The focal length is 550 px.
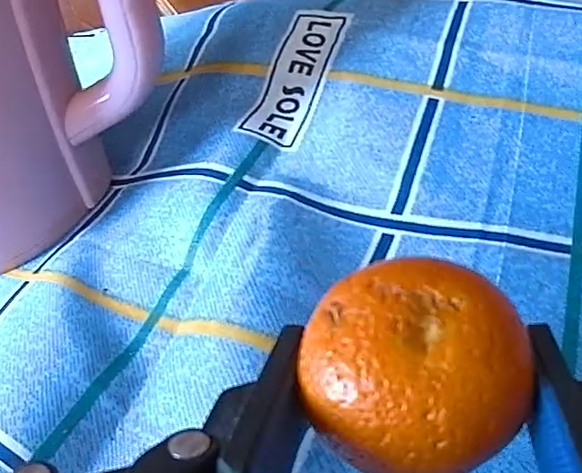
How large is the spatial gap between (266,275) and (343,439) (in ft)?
0.412

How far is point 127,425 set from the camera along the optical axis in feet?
0.573

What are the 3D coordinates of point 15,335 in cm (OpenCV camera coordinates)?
(-11.8, 4.2, 20.9)

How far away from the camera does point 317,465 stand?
156 millimetres

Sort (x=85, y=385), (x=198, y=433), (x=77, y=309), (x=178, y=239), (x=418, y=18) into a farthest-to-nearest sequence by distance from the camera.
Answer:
(x=418, y=18), (x=178, y=239), (x=77, y=309), (x=85, y=385), (x=198, y=433)

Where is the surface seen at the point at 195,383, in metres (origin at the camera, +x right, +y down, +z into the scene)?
(-0.034, 0.050, 0.183)

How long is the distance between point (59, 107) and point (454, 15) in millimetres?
219

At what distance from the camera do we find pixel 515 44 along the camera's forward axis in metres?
0.267

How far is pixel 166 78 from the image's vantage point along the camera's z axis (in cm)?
33.7

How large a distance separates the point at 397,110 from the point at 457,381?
208 millimetres

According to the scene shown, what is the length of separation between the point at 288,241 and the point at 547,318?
107 mm

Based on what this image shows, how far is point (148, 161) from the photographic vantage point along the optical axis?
1.006ft

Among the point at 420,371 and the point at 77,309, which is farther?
the point at 77,309

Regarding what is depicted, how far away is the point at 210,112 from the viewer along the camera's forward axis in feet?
0.987

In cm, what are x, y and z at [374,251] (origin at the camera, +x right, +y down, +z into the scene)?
(3.4, 0.6, 22.5)

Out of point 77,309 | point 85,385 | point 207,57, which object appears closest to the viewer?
point 85,385

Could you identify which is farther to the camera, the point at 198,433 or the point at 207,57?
the point at 207,57

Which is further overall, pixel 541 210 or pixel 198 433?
pixel 541 210

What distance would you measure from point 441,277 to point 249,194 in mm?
164

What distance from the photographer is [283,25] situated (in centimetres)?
31.4

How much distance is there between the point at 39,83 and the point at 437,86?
0.665ft

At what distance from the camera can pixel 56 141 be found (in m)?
0.257

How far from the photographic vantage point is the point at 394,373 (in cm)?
8.9
